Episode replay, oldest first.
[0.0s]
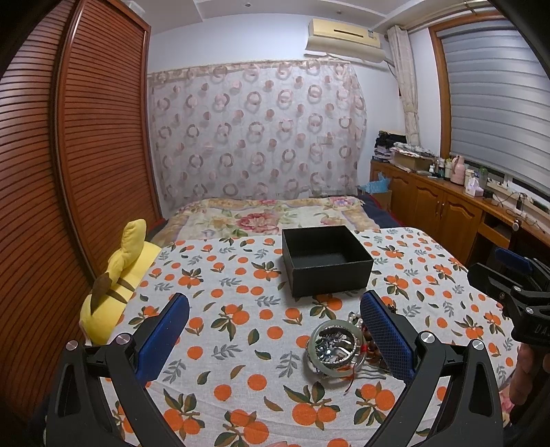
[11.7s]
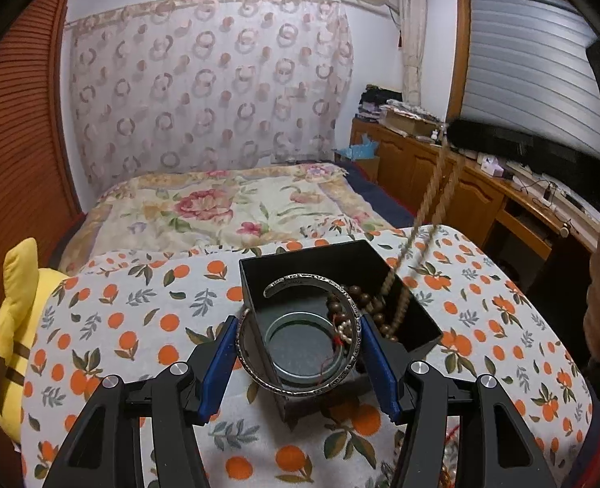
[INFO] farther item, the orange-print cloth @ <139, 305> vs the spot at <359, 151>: The spot at <359, 151>.
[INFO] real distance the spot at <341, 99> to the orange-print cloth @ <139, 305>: 2.22 m.
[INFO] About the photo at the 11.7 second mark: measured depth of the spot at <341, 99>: 1.90 m.
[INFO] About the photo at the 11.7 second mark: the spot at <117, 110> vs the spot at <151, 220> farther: The spot at <117, 110>.
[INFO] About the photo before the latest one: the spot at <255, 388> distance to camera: 0.19 m.
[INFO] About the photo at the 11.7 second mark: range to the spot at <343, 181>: 1.27 m.
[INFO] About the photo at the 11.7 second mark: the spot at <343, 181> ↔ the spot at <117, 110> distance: 1.76 m.
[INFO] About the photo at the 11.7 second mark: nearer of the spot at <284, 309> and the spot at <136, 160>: The spot at <284, 309>.
